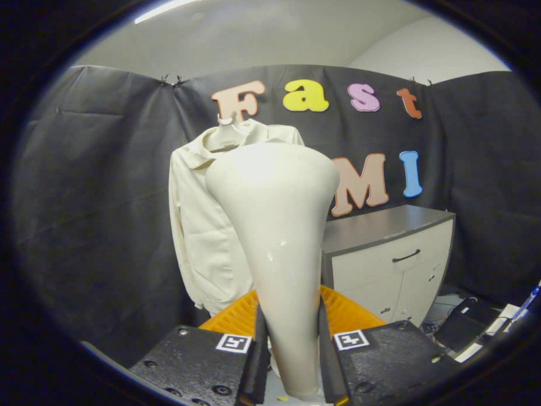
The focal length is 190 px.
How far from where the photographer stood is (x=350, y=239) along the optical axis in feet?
1.66

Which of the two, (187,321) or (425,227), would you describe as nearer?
(425,227)

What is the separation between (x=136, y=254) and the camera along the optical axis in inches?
20.06

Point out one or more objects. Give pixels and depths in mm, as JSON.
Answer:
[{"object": "cream steamer", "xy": [277, 225], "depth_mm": 106}, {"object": "pale garment", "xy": [202, 225], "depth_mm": 499}]

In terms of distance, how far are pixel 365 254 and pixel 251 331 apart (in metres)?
0.46

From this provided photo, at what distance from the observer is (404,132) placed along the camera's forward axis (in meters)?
0.83

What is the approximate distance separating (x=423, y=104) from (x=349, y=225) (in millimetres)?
1155

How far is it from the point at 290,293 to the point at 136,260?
2.127 feet

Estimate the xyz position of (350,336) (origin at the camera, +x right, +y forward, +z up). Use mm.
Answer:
(33, 59, -68)

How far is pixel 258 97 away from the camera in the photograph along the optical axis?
798 millimetres

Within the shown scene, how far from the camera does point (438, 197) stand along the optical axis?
85.5 centimetres

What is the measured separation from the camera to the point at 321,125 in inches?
32.40

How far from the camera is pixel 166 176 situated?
67.6 cm

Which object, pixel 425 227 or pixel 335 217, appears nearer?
pixel 425 227

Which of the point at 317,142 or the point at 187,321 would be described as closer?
the point at 187,321

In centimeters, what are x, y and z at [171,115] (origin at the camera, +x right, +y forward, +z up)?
(-48.6, 72.5, 47.6)

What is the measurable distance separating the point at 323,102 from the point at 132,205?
3.213ft

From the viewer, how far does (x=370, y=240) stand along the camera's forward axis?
1.505 ft
